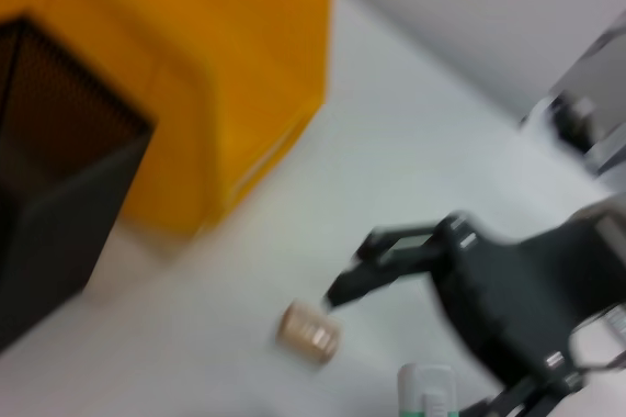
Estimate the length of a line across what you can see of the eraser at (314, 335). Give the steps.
Physical size ≈ 3.6 cm
Endpoints: (280, 318), (338, 347)
Size in the image = √((338 - 280)² + (347 - 318)²) = 65 px
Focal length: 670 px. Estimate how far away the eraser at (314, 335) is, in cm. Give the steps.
Depth = focal length · physical size / size in the image = 670 · 3.6 / 65 = 37.1 cm
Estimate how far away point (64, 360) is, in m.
0.308
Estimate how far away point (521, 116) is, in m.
0.740
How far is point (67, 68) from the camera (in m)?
0.272
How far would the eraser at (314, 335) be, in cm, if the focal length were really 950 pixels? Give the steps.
Depth = focal length · physical size / size in the image = 950 · 3.6 / 65 = 52.6 cm
